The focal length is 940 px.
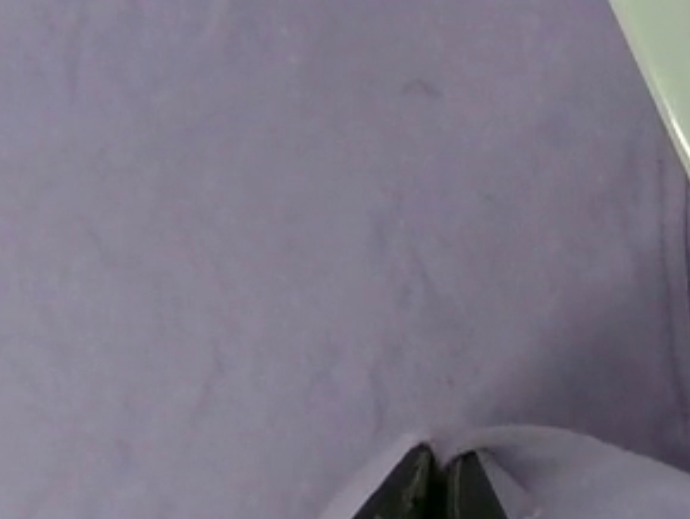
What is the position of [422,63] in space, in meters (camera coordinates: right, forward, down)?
(0.020, 0.236, -0.048)

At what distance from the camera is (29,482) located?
373 mm

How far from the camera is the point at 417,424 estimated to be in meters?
0.267

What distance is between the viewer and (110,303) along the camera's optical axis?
1.054ft

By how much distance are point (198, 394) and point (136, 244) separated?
0.169 feet

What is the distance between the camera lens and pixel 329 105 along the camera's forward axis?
0.255 meters

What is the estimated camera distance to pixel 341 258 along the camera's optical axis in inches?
10.46

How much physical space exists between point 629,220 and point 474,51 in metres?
0.055

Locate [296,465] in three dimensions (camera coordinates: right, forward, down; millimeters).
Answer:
(-15, 296, 65)

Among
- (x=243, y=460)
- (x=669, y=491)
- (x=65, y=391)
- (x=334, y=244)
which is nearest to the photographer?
(x=669, y=491)

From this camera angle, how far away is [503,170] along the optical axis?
23.2 cm

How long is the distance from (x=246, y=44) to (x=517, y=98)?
0.080 metres

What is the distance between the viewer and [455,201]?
24.1 cm

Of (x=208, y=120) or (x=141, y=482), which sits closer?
(x=208, y=120)

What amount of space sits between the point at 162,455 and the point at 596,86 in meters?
0.198

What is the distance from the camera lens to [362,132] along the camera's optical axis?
0.823 feet

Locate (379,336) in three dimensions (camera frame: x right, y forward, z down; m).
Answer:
(0.010, 0.266, 0.022)

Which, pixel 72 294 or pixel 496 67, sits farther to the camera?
pixel 72 294

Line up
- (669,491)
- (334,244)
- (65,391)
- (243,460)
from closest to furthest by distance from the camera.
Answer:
(669,491) → (334,244) → (243,460) → (65,391)

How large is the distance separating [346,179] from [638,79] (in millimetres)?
85

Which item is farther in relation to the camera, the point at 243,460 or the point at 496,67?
the point at 243,460

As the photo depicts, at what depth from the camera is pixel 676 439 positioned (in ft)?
0.737

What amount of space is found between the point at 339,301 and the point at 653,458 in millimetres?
98
